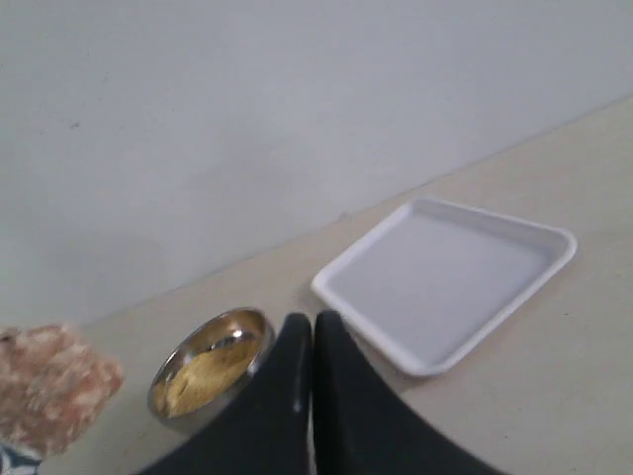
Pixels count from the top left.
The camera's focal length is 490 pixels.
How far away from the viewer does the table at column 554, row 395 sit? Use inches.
13.0
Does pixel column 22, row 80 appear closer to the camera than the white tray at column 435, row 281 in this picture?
No.
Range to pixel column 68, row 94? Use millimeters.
698
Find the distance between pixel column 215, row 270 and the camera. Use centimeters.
83.6
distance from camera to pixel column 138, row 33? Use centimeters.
63.5
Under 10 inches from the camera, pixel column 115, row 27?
No.
